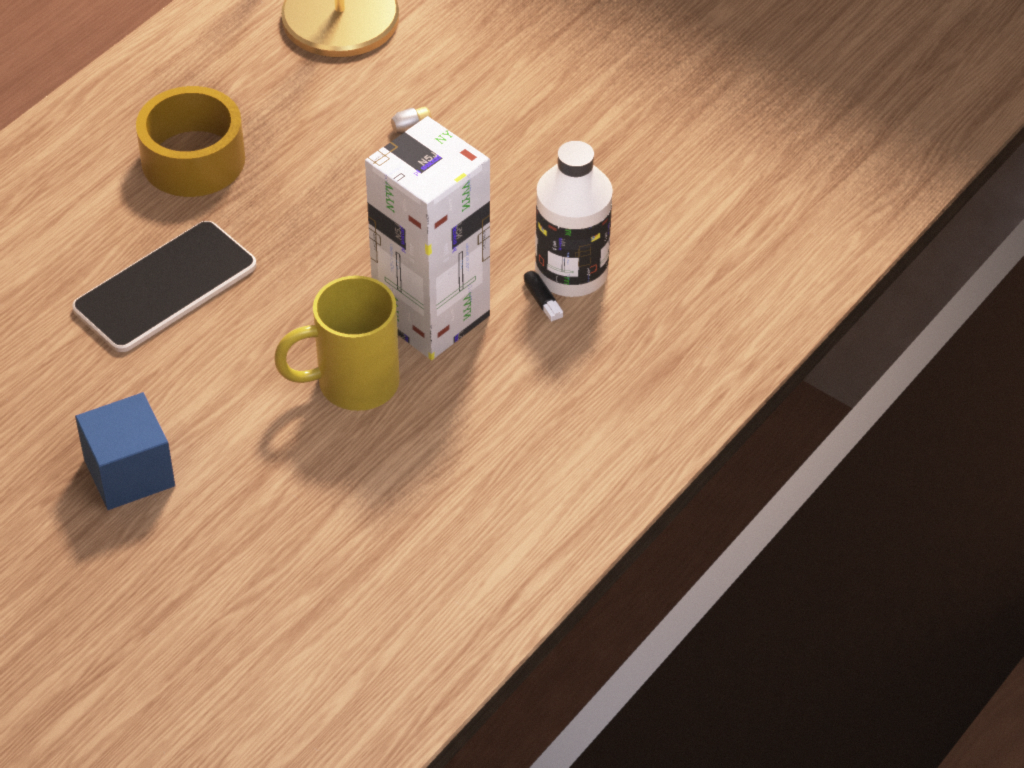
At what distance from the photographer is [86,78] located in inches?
89.95

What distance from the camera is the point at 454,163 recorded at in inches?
76.57

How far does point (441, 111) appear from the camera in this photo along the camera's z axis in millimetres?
2259

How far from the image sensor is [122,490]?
194.5cm

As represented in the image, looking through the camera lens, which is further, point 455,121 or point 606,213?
point 455,121

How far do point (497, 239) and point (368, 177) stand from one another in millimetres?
222

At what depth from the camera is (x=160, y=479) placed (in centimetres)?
195.7

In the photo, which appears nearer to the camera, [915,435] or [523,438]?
[915,435]

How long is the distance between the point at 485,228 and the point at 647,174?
256 millimetres

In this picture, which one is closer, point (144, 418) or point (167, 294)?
point (144, 418)

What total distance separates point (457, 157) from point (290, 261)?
9.84 inches

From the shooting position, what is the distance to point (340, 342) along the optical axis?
196.2 centimetres

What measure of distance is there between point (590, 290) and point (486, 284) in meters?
0.103

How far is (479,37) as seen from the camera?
91.54 inches

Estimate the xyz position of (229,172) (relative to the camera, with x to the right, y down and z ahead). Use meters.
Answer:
(-0.254, -0.190, 2.185)

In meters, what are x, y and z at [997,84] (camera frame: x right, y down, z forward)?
(0.456, -0.282, 2.287)

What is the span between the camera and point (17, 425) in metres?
2.013
